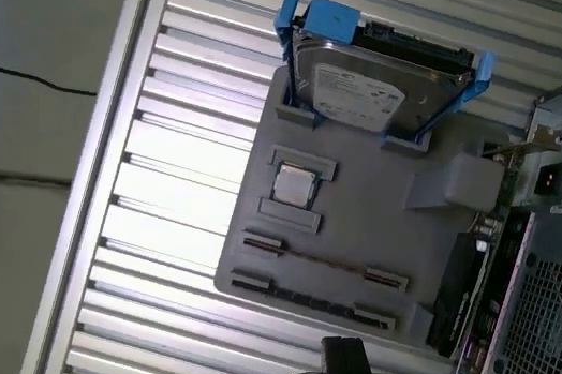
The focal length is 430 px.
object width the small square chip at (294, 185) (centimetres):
3.6
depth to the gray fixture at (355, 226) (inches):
14.6
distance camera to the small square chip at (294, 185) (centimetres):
36.1
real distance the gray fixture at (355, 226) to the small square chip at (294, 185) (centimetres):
6.4
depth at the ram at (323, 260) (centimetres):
36.7
